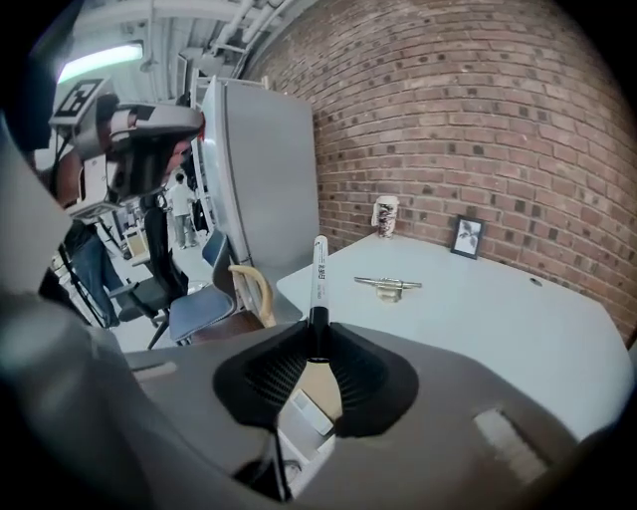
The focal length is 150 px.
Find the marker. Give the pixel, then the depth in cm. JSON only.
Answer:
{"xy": [319, 267], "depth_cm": 14.5}

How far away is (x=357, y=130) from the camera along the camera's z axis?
2.010 feet

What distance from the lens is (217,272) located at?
1.883 feet

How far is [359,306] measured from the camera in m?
0.302

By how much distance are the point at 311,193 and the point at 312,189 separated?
0.025 metres

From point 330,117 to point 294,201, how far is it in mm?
529

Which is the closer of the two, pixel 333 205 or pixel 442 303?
pixel 442 303

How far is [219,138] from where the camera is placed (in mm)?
436

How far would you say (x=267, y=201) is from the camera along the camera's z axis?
668 millimetres

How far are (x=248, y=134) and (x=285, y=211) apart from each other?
1.295 feet

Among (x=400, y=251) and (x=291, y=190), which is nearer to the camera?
(x=400, y=251)

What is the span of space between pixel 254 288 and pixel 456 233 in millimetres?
936

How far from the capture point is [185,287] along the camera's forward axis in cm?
90.6

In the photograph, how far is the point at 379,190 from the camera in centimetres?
66.0

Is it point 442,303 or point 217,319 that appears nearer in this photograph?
point 442,303

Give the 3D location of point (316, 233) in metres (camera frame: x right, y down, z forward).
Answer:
(-0.010, -0.104, 0.948)

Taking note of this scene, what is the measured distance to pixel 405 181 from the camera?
560 millimetres

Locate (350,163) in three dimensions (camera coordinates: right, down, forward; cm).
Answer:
(17.3, -44.8, 71.4)
